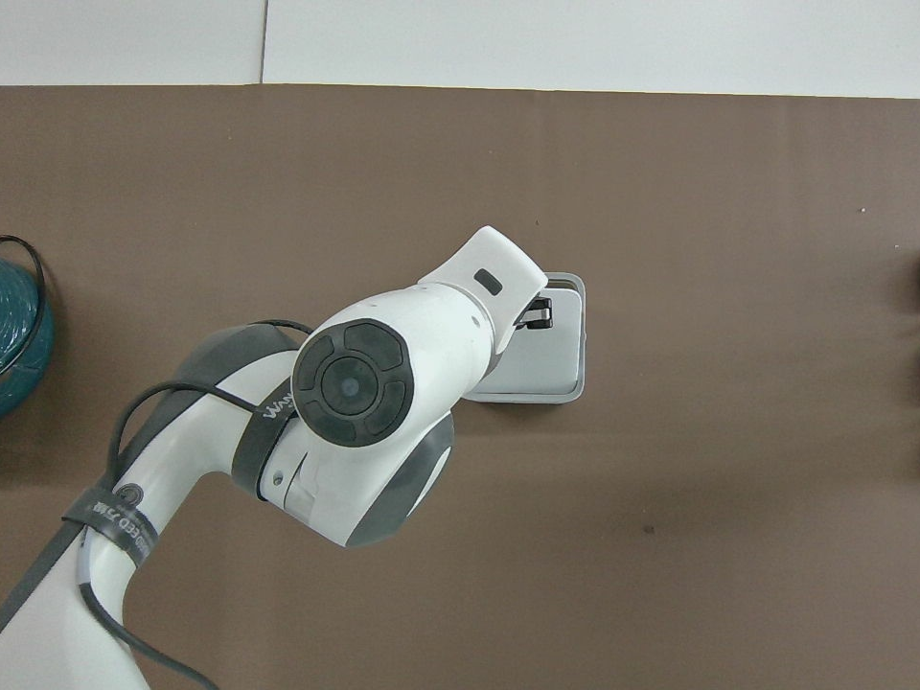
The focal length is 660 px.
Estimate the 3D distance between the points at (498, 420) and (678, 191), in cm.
40.2
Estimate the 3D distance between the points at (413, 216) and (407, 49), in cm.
24.8
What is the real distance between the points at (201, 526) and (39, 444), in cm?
24.5
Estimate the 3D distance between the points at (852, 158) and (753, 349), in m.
0.31
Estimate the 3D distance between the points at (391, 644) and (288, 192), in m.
0.61
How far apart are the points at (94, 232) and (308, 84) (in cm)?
35.3
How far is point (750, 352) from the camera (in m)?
0.89
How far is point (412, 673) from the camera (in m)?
0.82
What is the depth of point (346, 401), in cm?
39.0
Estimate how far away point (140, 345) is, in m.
0.87
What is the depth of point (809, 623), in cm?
83.6
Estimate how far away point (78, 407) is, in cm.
85.6
